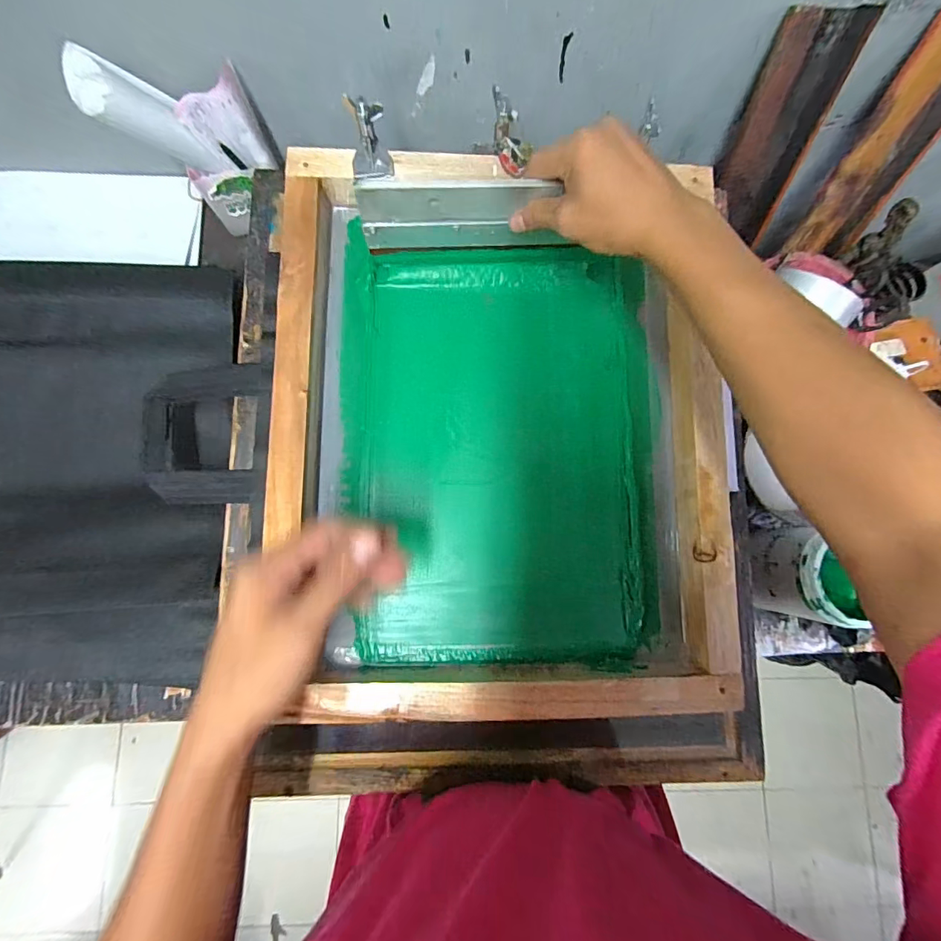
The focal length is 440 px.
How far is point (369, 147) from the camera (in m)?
0.39
